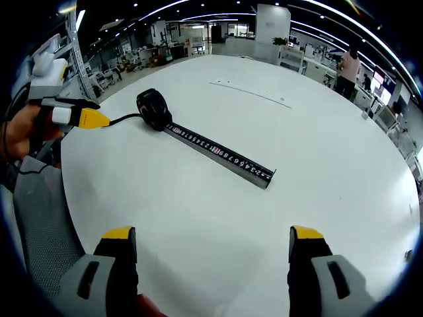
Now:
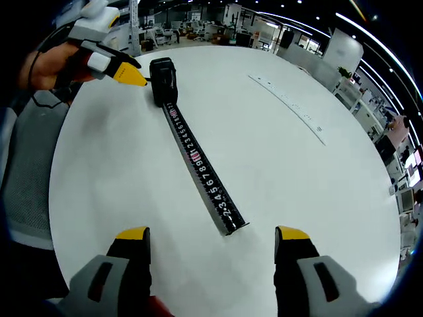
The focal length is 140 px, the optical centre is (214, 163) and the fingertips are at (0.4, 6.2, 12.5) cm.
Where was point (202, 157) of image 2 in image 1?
[222, 148]
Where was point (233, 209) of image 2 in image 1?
[261, 168]
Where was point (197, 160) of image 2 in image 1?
[219, 151]
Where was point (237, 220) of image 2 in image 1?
[267, 173]
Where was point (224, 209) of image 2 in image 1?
[255, 171]
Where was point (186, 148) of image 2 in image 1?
[206, 148]
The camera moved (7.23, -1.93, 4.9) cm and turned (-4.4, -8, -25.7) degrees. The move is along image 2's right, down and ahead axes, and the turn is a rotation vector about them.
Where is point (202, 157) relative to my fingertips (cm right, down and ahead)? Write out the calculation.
Same point in image 1: (222, 148)
Lens distortion: small
Corrected for the turn = (222, 148) rotated by (4.4, 8, 25.7) degrees = (250, 146)
Parallax in x = 250 - 202 = 48 px
Pixels from centre = 250 - 214 = 36 px
Depth = (focal length × move right - pixels from centre × move ahead) / parallax = (140 × 7.23 - 36 × 4.9) / 48 = (1012.2 - 176.4) / 48 = 835.8 / 48 = 17.4 cm
Right of the camera = (x - centre x) × depth / focal length = (202 - 214) × 17.4 / 140 = -1.5 cm
Down from the camera = (y - centre y) × depth / focal length = (157 - 163) × 17.4 / 140 = -0.7 cm
From the fingertips = (right, down, depth) - fingertips = (-1.5, -0.7, 17.4) - (0.4, 6.2, 12.5) = (-1.9, -6.9, 4.9) cm
If I closed now, would that point be between the fingertips? no
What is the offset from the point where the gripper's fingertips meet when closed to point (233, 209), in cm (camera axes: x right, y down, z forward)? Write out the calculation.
Same point in image 1: (261, 168)
Lens distortion: small
Corrected for the turn = (261, 168) rotated by (4.4, 8, 25.7) degrees = (278, 183)
Parallax in x = 278 - 233 = 45 px
Pixels from centre = 278 - 214 = 64 px
Depth = (focal length × move right - pixels from centre × move ahead) / parallax = (140 × 7.23 - 64 × 4.9) / 45 = (1012.2 - 313.6) / 45 = 698.6 / 45 = 15.5 cm
Right of the camera ≈ 2.3 cm
Down from the camera ≈ 5.3 cm
From the fingertips = (right, down, depth) - fingertips = (2.3, 5.3, 15.5) - (0.4, 6.2, 12.5) = (1.9, -0.9, 3.0) cm
If I closed now, would that point be between the fingertips? no
